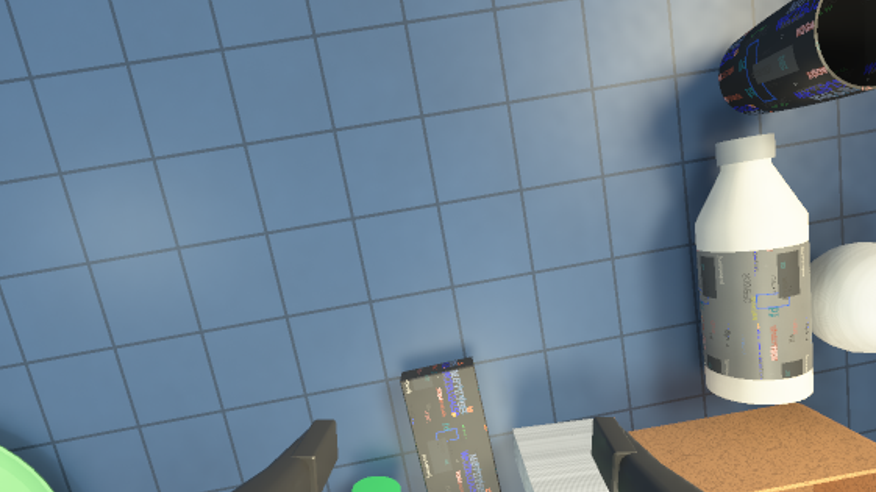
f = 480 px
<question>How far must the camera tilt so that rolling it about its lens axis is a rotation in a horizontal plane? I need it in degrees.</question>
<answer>4</answer>
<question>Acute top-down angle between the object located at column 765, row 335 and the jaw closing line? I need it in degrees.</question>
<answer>81</answer>
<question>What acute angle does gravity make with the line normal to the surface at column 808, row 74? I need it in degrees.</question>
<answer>89</answer>
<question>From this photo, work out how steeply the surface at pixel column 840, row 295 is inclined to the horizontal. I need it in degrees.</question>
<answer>62</answer>
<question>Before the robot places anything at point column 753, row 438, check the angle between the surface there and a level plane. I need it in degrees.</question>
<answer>90</answer>
